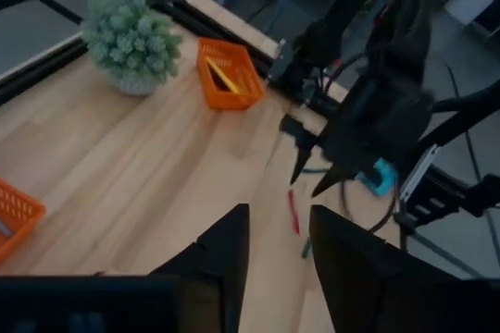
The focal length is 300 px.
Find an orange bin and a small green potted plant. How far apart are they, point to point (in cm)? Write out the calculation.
Orange bin: pixel (227, 54), depth ≈ 66.1 cm
Small green potted plant: pixel (131, 43), depth ≈ 43.4 cm
Gap in the image plane ≈ 13.7 cm
Depth gap = 66.1 − 43.4 = 22.7 cm
Distance = √(gap in the image plane² + depth gap²) = √(13.7² + 22.7²) = 26.5 cm
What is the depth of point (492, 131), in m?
3.71
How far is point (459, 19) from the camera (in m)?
5.08
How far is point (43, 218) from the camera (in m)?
0.37
